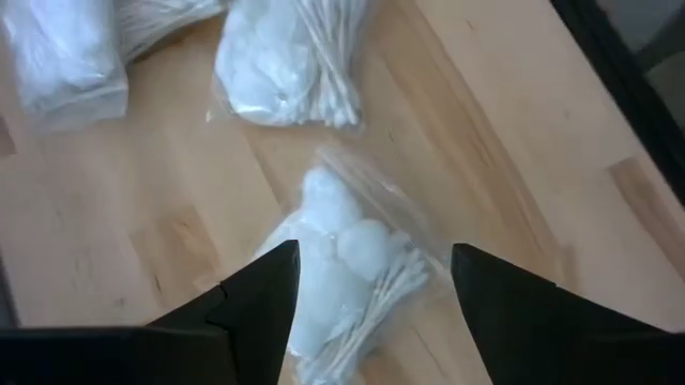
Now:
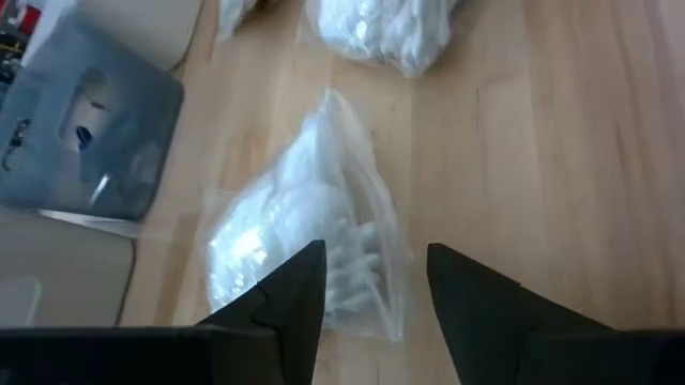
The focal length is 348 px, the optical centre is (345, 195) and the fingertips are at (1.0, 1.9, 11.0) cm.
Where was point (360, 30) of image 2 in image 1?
[288, 104]
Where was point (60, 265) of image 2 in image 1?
out of view
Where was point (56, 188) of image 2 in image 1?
out of view
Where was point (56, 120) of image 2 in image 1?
out of view
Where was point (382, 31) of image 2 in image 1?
[312, 104]
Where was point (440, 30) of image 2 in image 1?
[356, 101]
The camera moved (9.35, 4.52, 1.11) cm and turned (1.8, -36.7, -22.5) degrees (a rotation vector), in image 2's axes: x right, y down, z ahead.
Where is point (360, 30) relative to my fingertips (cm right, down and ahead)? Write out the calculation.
In image 1: (288, 104)
Lens distortion: small
Corrected for the turn = (288, 104) rotated by (-1.8, 36.7, 22.5) degrees = (564, 135)
Disparity in x = 564 − 360 = 204 px
Pixels from centre = 564 − 345 = 219 px
Depth = (focal length × move right − pixels from centre × move ahead) / disparity = (348 × 9.35 − 219 × 1.11) / 204 = (3253.8 − 243.09) / 204 = 3010.71 / 204 = 14.8 cm
Right of the camera = (x − centre x) × depth / focal length = (360 − 345) × 14.8 / 348 = 0.6 cm
Down from the camera = (y − centre y) × depth / focal length = (30 − 195) × 14.8 / 348 = -7.0 cm
From the fingertips = (right, down, depth) − fingertips = (0.6, -7.0, 14.8) − (1.0, 1.9, 11.0) = (-0.4, -8.9, 3.8) cm
Between the fingers? no
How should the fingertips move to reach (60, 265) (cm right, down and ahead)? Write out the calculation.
In image 1: out of view, so can't triangulate
Depth ≈ 22.0 cm
Right of the camera ≈ -18.3 cm
Down from the camera ≈ 4.5 cm
From the fingertips = (right, down, depth) − fingertips = (-18.3, 4.5, 22.0) − (1.0, 1.9, 11.0) = (-19.3, 2.6, 11.0) cm
Between the fingers? no
